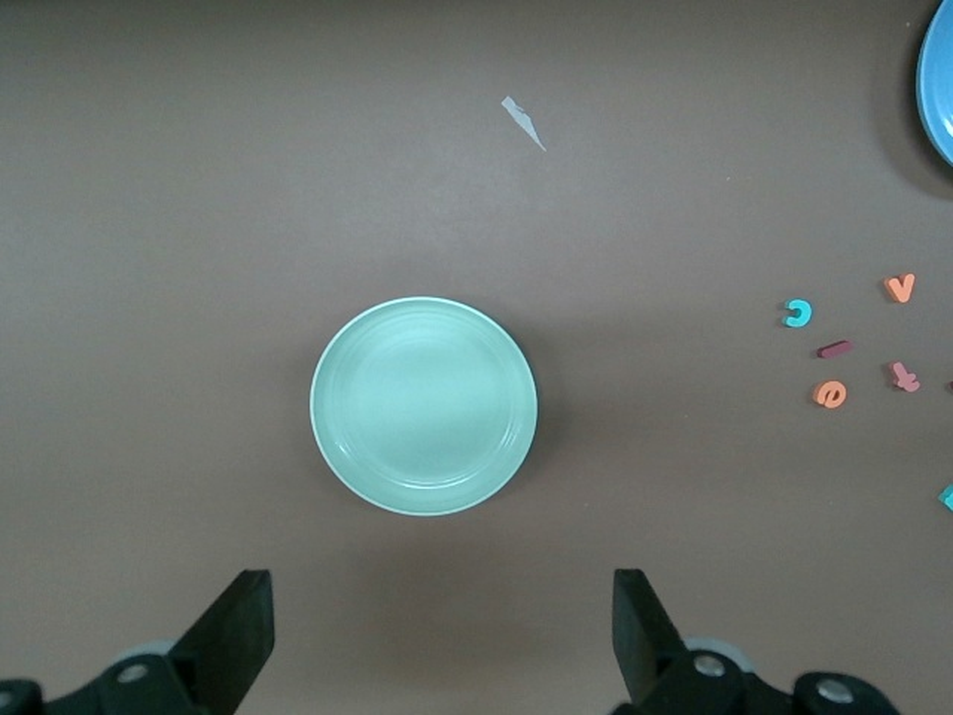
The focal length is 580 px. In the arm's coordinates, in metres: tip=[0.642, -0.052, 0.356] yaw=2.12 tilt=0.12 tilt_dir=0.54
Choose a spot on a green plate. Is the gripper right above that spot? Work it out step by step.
Green plate: at (422, 388)
Going straight down, the gripper lands at: (469, 350)
Error right in the picture ≈ -0.043 m
Error up in the picture ≈ -0.034 m
Picture right, in the arm's axes = (cos(yaw), sin(yaw)) = (cos(2.12), sin(2.12)) = (-0.522, 0.853)
Picture up, in the arm's axes = (-sin(yaw), cos(yaw)) = (-0.853, -0.522)
Move = error right × picture right + error up × picture up = -0.043 × (-0.522, 0.853) + (-0.034) × (-0.853, -0.522) = (0.051, -0.019) m
Goal = tip + move = (0.642, -0.052) + (0.051, -0.019) = (0.693, -0.071) m
Distance to move = √(0.051² + (-0.019)²) = 0.054 m
Lined up (within 0.02 m)? 0.054 ≥ 0.02, so no
